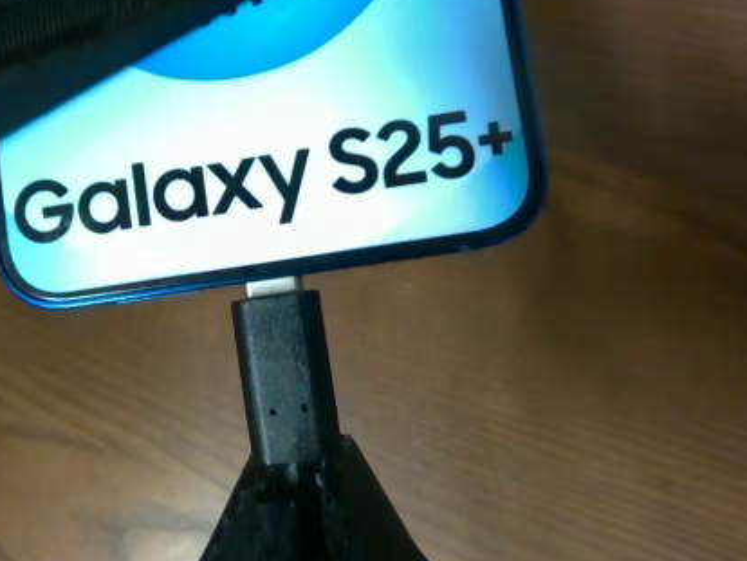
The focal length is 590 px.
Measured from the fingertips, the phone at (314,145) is 5.6 cm away.
